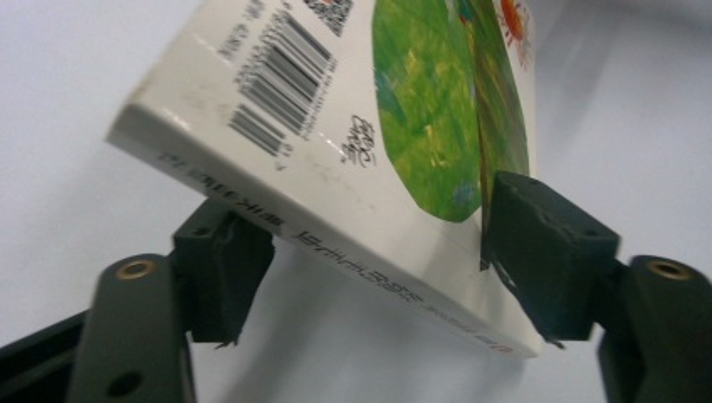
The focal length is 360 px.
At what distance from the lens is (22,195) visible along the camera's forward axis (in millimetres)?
124

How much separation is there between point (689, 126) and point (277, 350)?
24.0cm

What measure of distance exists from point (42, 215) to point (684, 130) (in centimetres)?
29.7

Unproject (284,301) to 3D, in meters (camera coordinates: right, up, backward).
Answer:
(-0.024, -0.034, -0.123)

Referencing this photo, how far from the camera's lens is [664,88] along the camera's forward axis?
209 millimetres

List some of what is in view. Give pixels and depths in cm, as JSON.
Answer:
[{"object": "book", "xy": [336, 126], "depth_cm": 7.0}]

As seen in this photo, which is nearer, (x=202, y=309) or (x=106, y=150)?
(x=202, y=309)

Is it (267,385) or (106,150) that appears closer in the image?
(267,385)

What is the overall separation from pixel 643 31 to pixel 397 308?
248 millimetres

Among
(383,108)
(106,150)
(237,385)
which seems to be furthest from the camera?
(106,150)

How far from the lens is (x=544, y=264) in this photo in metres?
0.073

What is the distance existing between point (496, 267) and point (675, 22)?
0.268m

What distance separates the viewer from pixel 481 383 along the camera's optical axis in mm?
122

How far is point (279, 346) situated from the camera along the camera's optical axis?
0.382 ft

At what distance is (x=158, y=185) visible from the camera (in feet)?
0.438

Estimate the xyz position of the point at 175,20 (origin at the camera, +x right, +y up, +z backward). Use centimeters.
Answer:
(-8.4, 8.5, -17.0)

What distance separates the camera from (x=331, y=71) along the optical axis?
0.073 meters

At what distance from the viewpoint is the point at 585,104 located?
7.56 inches
